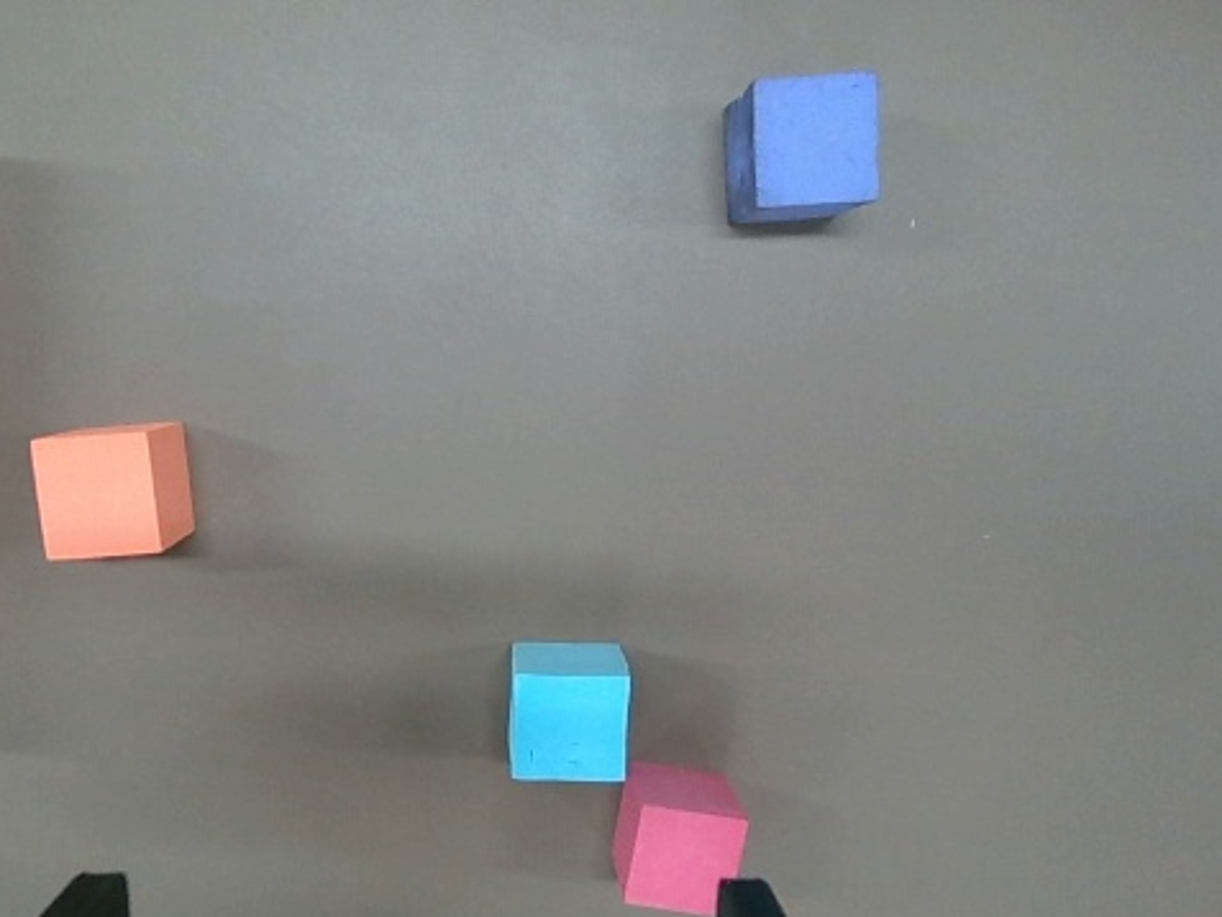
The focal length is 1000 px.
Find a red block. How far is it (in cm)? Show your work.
Pixel: (682, 823)
Endpoints: (669, 907), (690, 770)
Size in pixels = √((690 − 669)² + (907 − 770)²) = 139 px
Real size ≈ 7.6 cm
Distance from the camera = focal length × real size / size in pixels = 1000 × 7.6 / 139 = 54.7 cm
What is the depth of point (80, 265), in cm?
53.5
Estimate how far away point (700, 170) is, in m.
0.525
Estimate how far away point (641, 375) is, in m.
0.545
